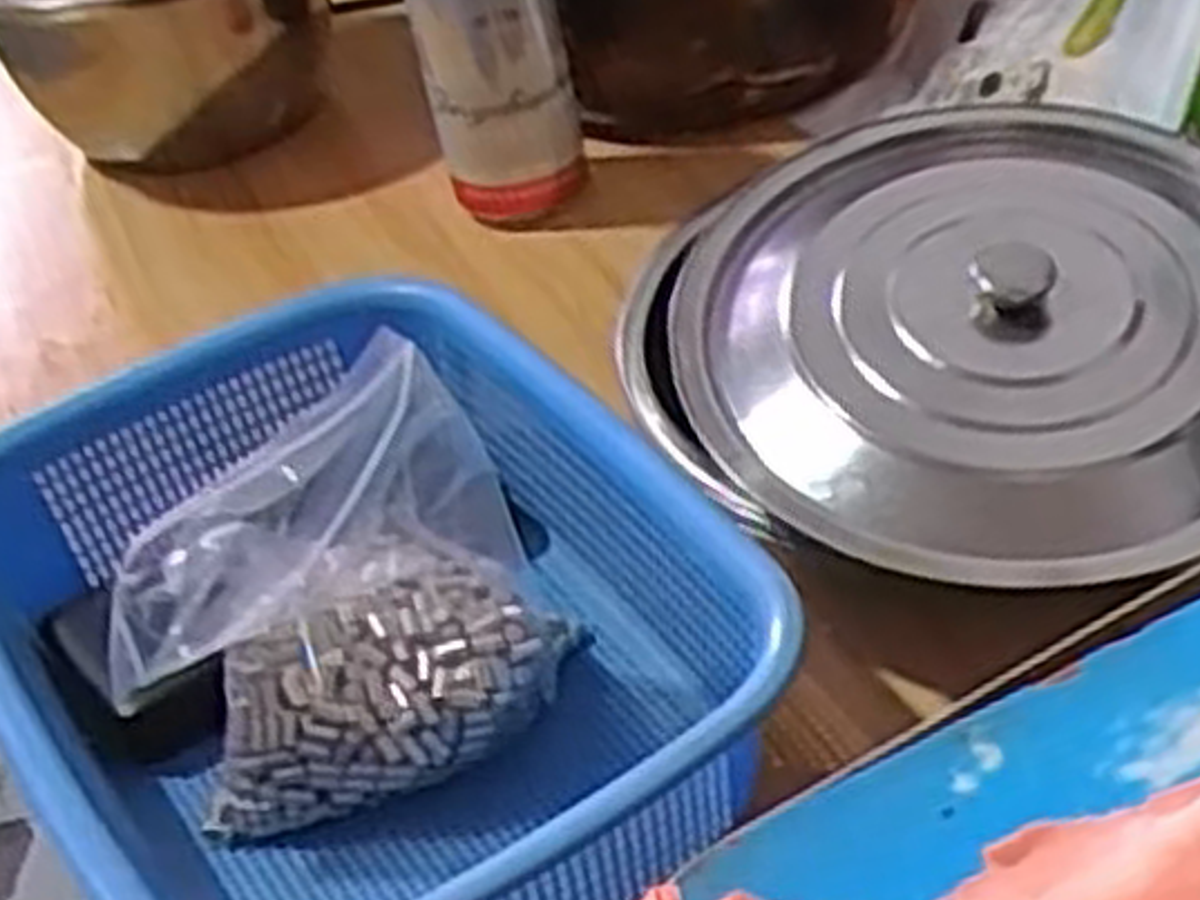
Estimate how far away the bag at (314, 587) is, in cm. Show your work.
Endpoints: (117, 711), (484, 443)
Physical span ~ 13.6 cm
Span in the image = sqrt((484 - 117)**2 + (711 - 443)**2) = 454 px
Focal length ~ 1700 px
Distance = focal length * physical span / span in the image = 1700 * 13.6 / 454 = 50.9 cm
